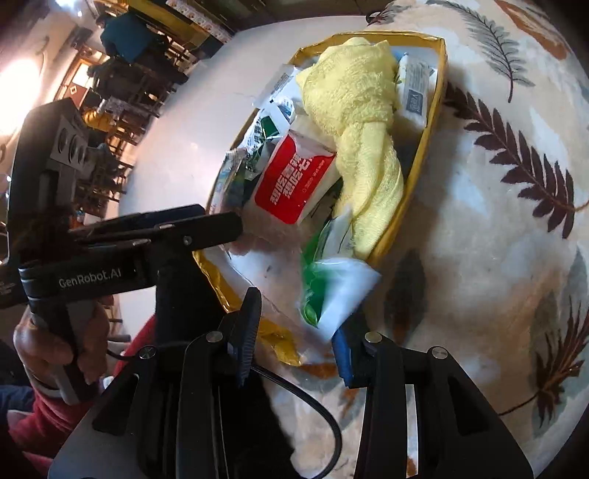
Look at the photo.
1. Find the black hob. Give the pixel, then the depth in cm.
I can't spot any black hob.
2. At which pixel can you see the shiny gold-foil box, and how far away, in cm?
column 440, row 74, 10.4 cm
